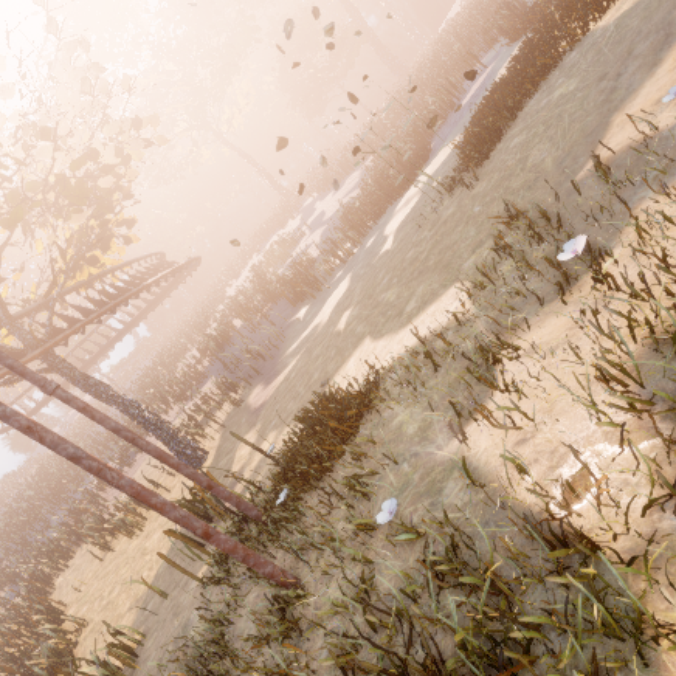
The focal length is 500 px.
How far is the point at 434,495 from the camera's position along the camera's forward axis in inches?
182

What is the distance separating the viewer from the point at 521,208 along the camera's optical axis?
7.68m

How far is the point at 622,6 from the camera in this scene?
8724 millimetres

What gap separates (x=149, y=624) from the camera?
11334 mm

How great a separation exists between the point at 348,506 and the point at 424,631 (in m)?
2.03

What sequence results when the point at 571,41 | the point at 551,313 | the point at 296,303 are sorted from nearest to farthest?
the point at 551,313 → the point at 571,41 → the point at 296,303

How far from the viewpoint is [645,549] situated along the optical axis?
2.60m

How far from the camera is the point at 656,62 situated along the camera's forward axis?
675 centimetres

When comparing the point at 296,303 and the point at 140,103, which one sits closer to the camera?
the point at 296,303

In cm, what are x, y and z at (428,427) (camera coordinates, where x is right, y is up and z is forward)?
(102, -99, 552)

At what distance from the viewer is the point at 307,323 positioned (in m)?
19.3

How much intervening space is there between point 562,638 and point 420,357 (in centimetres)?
439

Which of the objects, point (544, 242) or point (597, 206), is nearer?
point (597, 206)

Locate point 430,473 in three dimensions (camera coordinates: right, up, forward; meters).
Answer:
(0.92, -1.34, 4.91)

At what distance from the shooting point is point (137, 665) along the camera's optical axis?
372 inches

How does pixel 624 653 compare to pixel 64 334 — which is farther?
pixel 64 334

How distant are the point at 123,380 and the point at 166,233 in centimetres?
2610

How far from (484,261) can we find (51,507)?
35.0 m

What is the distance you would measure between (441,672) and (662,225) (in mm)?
4449

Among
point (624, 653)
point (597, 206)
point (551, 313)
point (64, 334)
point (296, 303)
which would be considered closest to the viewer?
point (624, 653)

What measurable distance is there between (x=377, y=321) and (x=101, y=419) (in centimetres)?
546

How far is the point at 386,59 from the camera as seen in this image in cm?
5291

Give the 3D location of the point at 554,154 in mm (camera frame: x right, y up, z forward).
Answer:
(3465, 2942, 7846)
